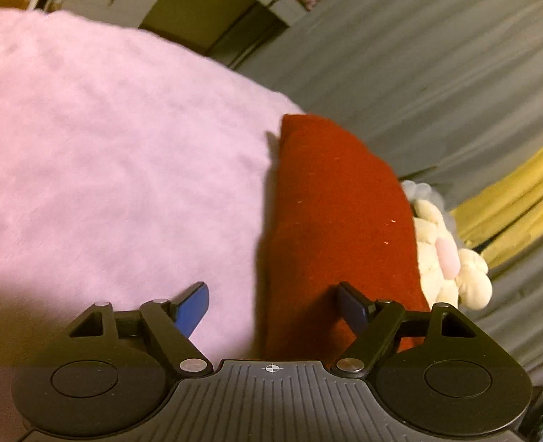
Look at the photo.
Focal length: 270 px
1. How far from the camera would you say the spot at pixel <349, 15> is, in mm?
~1036 millimeters.
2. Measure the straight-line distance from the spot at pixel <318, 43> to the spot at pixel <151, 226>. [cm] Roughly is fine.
~140 centimeters.
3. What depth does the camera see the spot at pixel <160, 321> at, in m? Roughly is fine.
~0.08 meters.
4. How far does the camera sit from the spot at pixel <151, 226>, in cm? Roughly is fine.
~15 centimeters.
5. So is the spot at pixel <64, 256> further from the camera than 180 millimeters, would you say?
No.
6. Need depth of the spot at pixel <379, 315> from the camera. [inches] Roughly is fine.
~3 inches.
